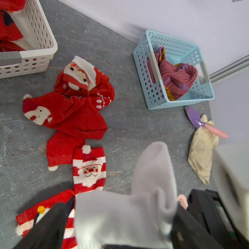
measured fingertip distance to the red-and-white striped Santa sock seen at (89, 171)	22.6cm
